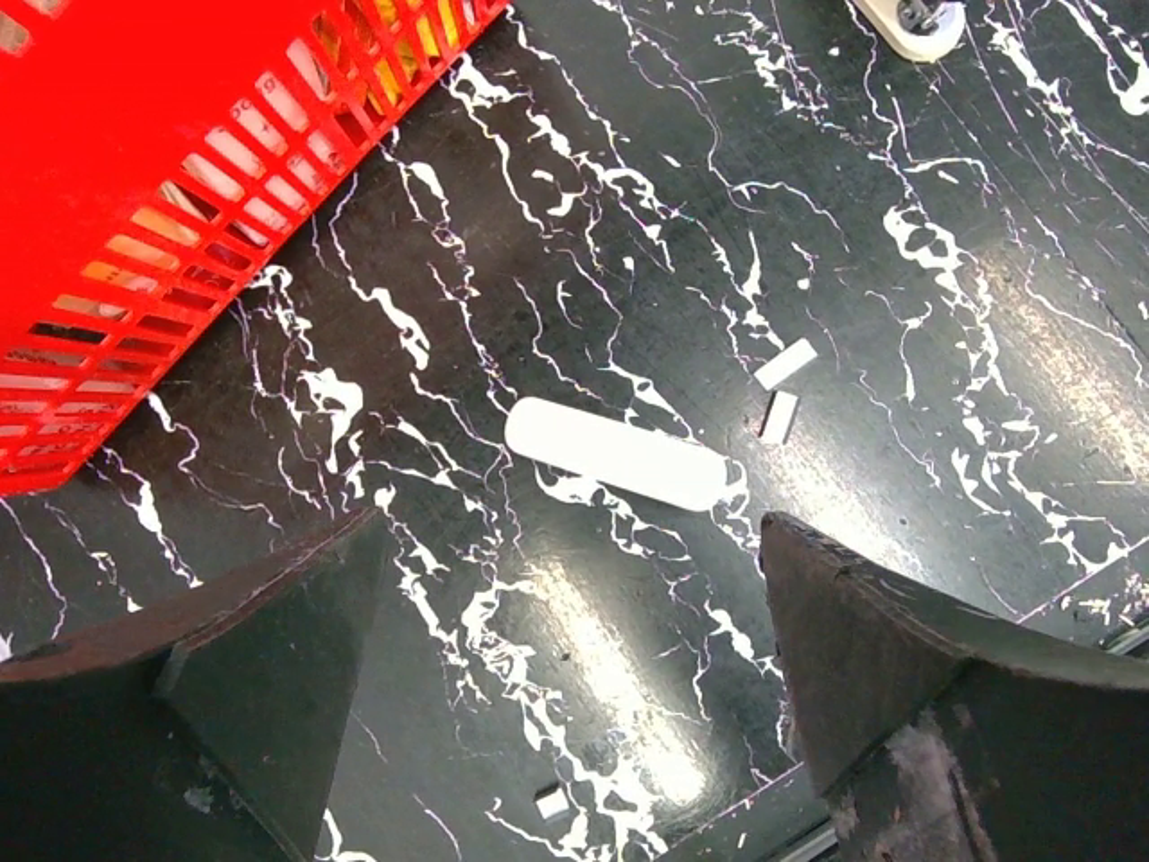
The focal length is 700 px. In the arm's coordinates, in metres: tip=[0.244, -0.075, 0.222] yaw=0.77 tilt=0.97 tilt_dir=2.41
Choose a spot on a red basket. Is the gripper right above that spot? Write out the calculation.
Red basket: pixel (176, 133)
Spot straight below the gripper: (617, 518)
Error right in the image ≈ -0.163 m
Error up in the image ≈ 0.146 m
Image right, in the arm's axes = (cos(yaw), sin(yaw)) = (cos(0.77), sin(0.77)) = (0.718, 0.696)
Image up, in the arm's axes = (-sin(yaw), cos(yaw)) = (-0.696, 0.718)
Move = error right · image right + error up · image up = -0.163 · (0.718, 0.696) + 0.146 · (-0.696, 0.718) = (-0.219, -0.009) m
Target = tip + move = (0.244, -0.075) + (-0.219, -0.009) = (0.025, -0.084) m
Distance to move = √((-0.219)² + (-0.009)²) = 0.219 m
Lined up (within 0.02 m)? 0.219 ≥ 0.02, so no
